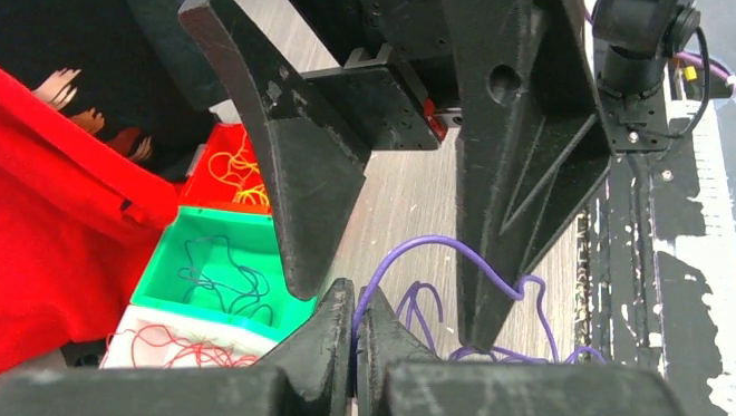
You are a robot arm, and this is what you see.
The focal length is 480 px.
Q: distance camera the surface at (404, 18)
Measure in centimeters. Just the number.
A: 15.0
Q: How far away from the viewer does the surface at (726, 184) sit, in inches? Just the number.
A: 19.1
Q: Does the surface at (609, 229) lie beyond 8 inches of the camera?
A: Yes.
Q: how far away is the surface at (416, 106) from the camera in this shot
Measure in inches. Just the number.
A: 7.4
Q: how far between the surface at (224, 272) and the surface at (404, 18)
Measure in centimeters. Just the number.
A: 47.9
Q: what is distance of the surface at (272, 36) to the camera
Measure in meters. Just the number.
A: 0.791
